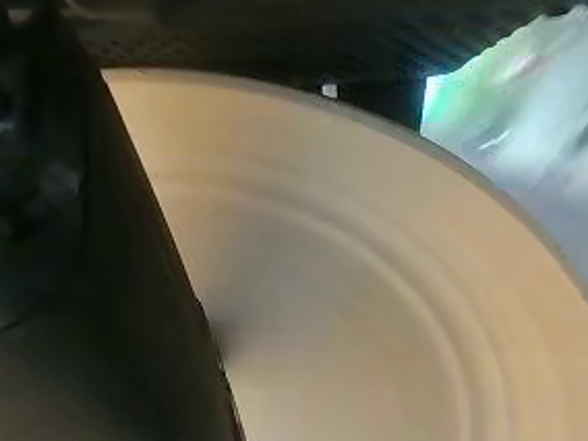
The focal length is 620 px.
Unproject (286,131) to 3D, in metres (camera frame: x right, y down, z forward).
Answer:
(-0.001, -0.012, 0.092)

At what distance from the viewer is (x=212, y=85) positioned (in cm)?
8.7

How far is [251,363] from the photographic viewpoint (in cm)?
12.8

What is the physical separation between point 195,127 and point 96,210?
0.04 metres

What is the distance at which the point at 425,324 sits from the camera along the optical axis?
0.12 meters

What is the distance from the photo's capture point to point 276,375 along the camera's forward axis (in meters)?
0.13

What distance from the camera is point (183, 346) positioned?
0.213 ft

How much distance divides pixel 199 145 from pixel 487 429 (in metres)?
0.08

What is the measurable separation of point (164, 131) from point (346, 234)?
3.5cm

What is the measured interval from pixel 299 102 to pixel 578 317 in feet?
0.20

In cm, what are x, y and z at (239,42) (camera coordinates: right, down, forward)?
(-0.6, -1.7, 6.8)

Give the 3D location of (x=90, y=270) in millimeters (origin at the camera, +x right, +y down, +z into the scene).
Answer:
(-17, 4, 51)

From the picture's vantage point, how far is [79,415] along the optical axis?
5.7 centimetres

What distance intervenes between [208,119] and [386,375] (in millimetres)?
65

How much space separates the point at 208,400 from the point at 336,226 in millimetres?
44

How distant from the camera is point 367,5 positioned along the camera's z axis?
0.205 ft

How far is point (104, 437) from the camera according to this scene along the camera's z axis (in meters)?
0.06

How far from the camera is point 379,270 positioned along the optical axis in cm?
11.3
